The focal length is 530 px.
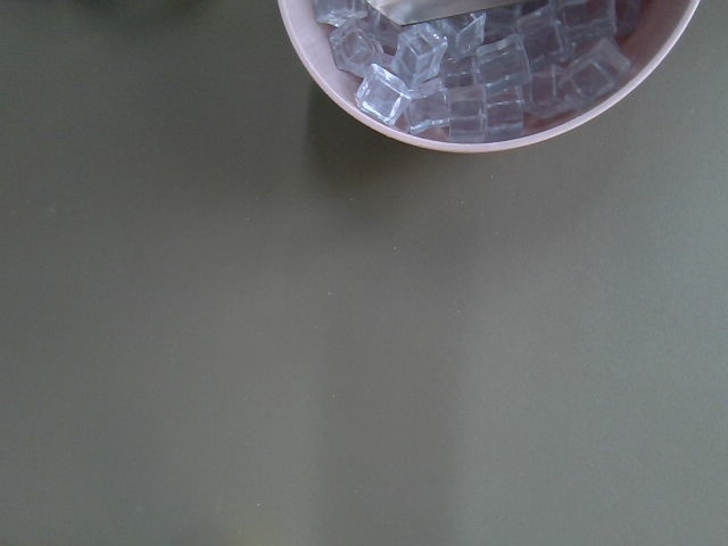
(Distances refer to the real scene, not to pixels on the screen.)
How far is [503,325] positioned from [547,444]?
7.7cm

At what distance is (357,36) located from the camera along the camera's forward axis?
0.289m

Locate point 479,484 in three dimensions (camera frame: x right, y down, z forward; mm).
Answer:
(72, 134, 332)

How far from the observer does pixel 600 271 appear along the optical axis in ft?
1.037

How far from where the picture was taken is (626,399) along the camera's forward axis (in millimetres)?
314

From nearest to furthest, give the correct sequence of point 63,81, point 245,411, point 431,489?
point 431,489
point 245,411
point 63,81

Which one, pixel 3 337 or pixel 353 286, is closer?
pixel 353 286

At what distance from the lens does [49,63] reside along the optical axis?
0.394 metres

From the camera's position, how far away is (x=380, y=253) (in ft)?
1.127

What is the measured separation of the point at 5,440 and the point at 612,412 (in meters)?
0.439

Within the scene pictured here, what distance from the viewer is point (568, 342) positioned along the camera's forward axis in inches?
12.61

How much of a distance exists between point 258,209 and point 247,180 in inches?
0.87

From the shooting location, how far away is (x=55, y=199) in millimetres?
394

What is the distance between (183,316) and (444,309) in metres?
0.183

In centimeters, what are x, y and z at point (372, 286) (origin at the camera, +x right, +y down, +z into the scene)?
(0.5, 1.0, 34.5)

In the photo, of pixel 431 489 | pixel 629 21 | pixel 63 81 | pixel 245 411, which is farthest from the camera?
pixel 63 81

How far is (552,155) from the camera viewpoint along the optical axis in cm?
32.2

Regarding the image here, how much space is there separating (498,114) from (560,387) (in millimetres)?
167

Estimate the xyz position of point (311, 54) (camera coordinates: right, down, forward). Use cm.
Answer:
(-2.8, -11.2, 27.1)

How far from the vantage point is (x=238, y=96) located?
14.29 inches

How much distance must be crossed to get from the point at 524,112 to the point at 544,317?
124mm

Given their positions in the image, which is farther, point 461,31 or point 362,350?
point 362,350

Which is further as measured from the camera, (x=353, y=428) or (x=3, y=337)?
(x=3, y=337)
